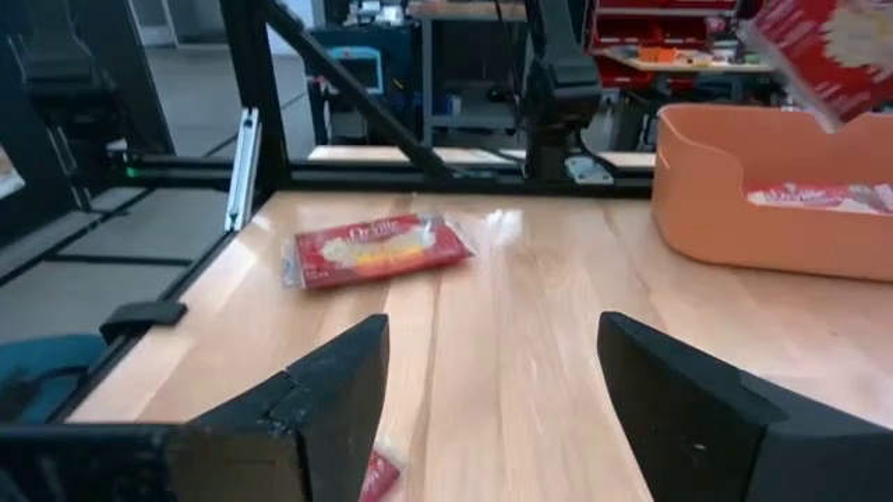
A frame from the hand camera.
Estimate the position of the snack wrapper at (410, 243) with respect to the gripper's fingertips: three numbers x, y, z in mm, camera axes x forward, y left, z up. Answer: (332, 48, 28)
